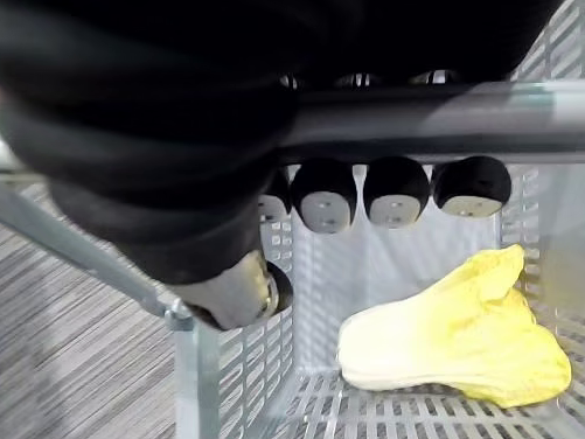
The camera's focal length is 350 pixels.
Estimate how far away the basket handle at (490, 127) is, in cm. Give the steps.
True size ~ 1.5 cm
Edge pixels: (490, 84), (491, 154)
Apparent size = sqrt((491 - 490)**2 + (154 - 84)**2) = 70 px
Distance from the camera = focal length * true size / apparent size = 350 * 1.5 / 70 = 7.5 cm
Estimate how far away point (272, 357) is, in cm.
29.5
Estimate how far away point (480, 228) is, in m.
0.345
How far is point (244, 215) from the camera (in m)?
0.067
